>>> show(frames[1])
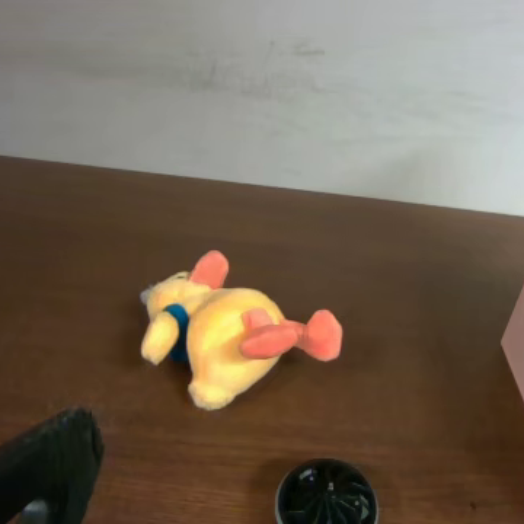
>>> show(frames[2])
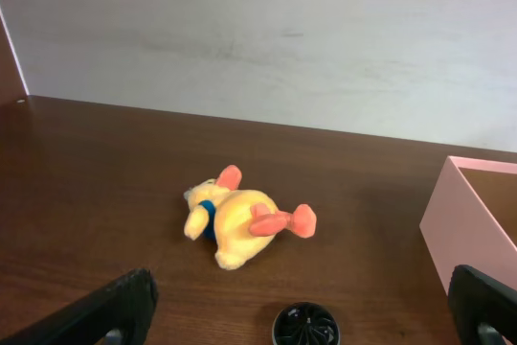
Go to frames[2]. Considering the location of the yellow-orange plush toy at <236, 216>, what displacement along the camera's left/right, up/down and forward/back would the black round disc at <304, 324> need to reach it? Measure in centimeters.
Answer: left: 6.4, up: 7.7, forward: 5.4
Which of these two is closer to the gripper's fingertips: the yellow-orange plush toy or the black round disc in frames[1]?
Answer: black round disc
